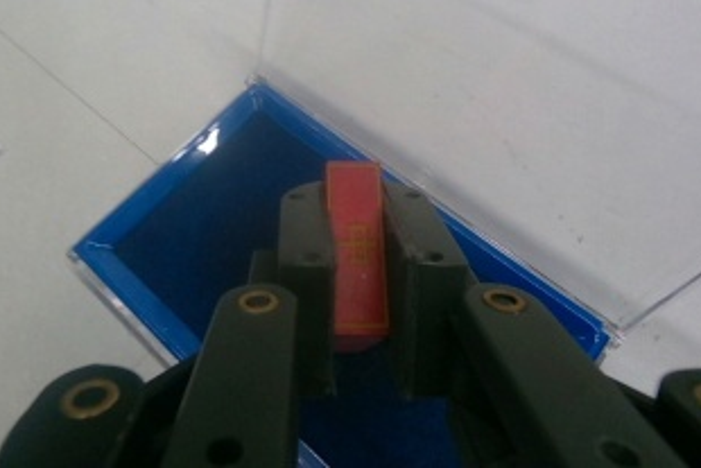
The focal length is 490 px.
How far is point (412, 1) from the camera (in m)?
0.206
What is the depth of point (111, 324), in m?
0.154
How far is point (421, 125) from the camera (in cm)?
17.9
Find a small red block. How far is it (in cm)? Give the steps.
Pixel: (360, 254)
Opposite edges: (352, 160), (362, 348)
Span in the image = √((362 - 352)² + (348 - 160)²) = 188 px
Physical span ≈ 3.9 cm
Distance = focal length · physical span / span in the image = 490 · 3.9 / 188 = 10.2 cm
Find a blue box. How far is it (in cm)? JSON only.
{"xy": [202, 197], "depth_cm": 15.4}
